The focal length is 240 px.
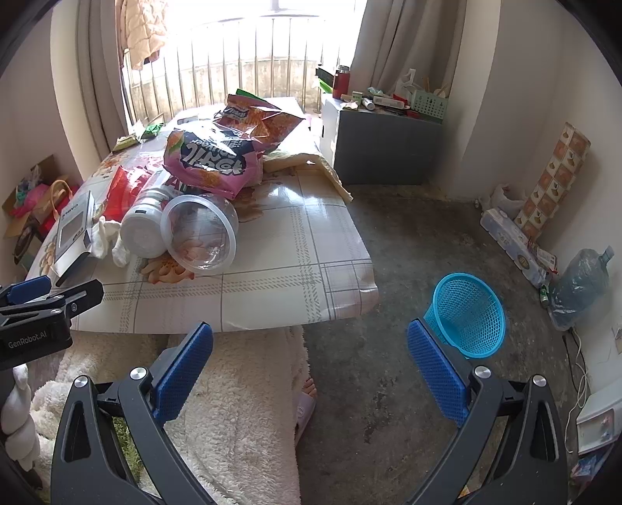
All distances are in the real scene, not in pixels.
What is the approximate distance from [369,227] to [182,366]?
3.225ft

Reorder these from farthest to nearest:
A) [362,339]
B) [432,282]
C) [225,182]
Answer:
1. [432,282]
2. [362,339]
3. [225,182]

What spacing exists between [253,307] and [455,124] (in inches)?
53.63

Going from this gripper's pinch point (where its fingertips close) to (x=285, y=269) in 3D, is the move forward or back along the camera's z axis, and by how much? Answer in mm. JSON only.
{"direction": "forward", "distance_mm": 114}

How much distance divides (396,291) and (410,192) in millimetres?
667

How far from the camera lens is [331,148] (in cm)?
109.8

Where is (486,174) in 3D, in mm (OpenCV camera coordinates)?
(1038, -480, 1051)

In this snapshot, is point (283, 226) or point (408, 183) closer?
point (283, 226)

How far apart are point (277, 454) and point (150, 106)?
272.6 centimetres

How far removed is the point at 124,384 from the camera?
53 millimetres

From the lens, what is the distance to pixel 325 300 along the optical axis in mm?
224

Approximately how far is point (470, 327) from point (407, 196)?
780 millimetres

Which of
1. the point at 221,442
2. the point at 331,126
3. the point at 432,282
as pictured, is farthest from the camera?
the point at 331,126

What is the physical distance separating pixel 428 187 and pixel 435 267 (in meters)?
0.62

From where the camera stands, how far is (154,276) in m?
0.23

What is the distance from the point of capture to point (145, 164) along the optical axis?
377 mm

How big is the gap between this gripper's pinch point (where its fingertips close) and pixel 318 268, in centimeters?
11.9

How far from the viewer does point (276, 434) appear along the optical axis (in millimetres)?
179

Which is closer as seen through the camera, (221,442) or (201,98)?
(221,442)

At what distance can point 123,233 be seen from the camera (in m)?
0.21

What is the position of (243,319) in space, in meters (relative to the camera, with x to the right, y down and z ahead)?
(-0.059, 0.057, 0.208)

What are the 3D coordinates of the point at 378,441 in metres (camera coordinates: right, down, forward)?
(0.187, 0.495, 0.482)

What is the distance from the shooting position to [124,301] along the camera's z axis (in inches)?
8.06

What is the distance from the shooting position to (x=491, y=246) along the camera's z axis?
97.1 centimetres

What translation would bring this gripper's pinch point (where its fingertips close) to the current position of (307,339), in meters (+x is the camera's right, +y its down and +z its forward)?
(-0.005, 0.208, 0.547)

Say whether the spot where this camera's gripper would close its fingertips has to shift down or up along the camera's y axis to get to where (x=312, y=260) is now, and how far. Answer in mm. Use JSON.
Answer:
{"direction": "up", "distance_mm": 32}

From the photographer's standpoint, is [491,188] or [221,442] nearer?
[221,442]
